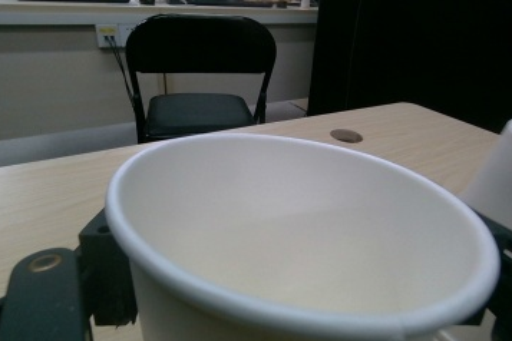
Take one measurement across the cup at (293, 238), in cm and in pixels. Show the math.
Real size ≈ 7.5 cm
Opposite edges: (116, 238), (492, 238)
Size in the image = 492 - 116 = 376 px
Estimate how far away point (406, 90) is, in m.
1.327
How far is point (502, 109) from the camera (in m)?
1.043
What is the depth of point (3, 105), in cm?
119.9
